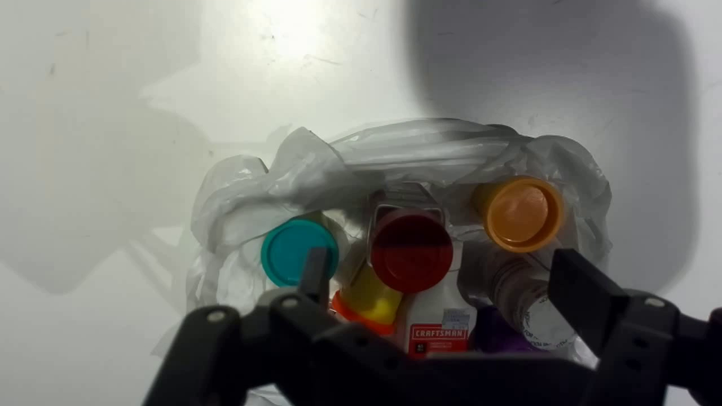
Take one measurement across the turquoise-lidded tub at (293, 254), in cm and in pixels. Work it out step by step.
True span ~ 4.9 cm
Edges: (261, 258), (336, 243)
Span in the image = sqrt((336 - 261)**2 + (258 - 243)**2) = 76 px
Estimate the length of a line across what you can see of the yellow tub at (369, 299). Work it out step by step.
True span ~ 4.1 cm
Edges: (349, 286), (393, 323)
Span in the image = sqrt((393 - 349)**2 + (323 - 286)**2) = 57 px
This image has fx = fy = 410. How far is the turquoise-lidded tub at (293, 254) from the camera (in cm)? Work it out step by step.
Depth = focal length * true span / span in the image = 410 * 4.9 / 76 = 26.4 cm
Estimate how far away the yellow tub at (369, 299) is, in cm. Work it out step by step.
Depth = focal length * true span / span in the image = 410 * 4.1 / 57 = 29.5 cm
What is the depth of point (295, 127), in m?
0.307
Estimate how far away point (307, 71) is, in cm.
29.6
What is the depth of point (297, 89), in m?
0.300
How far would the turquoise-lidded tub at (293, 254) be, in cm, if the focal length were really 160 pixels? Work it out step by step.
Depth = focal length * true span / span in the image = 160 * 4.9 / 76 = 10.3 cm
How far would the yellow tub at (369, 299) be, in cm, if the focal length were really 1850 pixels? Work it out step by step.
Depth = focal length * true span / span in the image = 1850 * 4.1 / 57 = 133.1 cm
